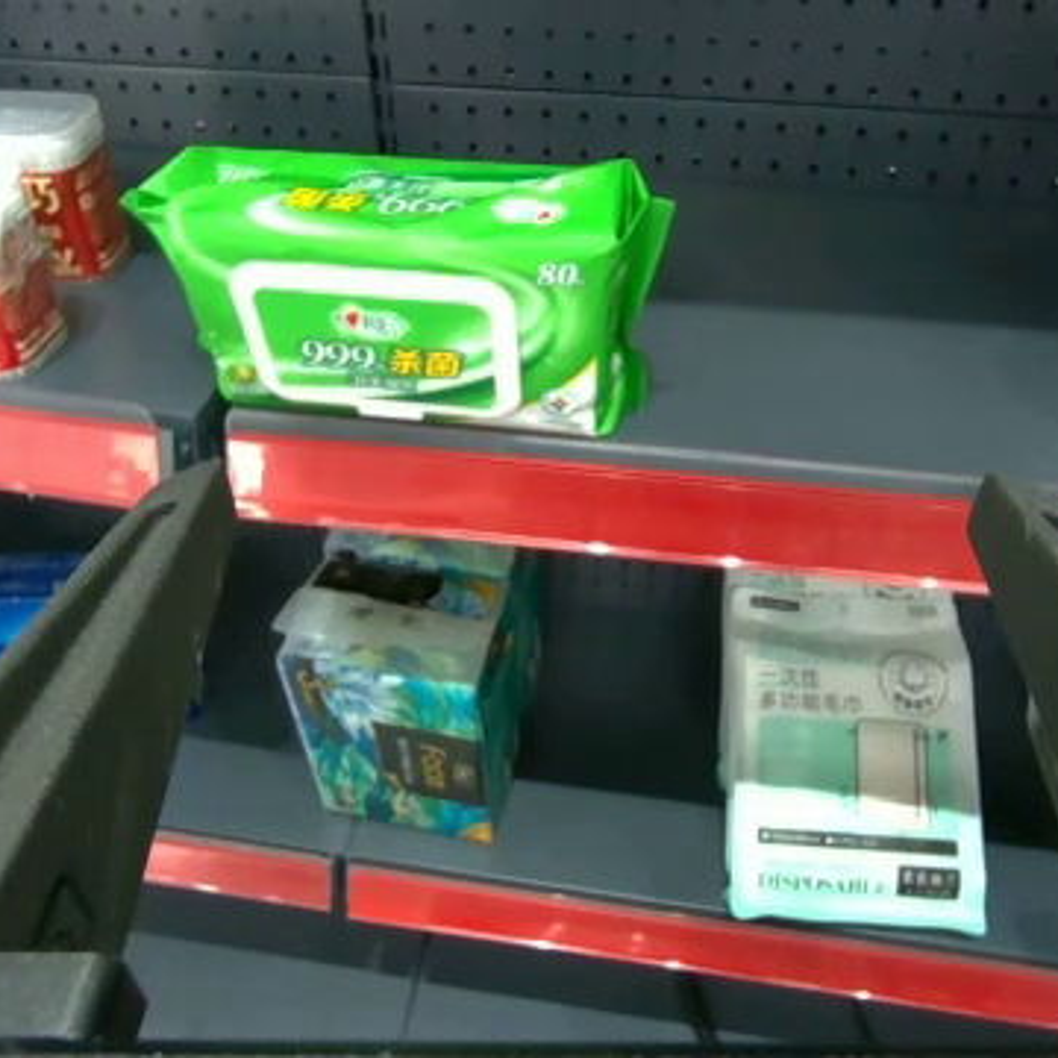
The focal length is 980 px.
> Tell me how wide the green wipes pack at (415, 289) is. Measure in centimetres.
around 10.3 cm
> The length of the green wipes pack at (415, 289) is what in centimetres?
around 18.0 cm
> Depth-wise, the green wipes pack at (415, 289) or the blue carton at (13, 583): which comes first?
the green wipes pack
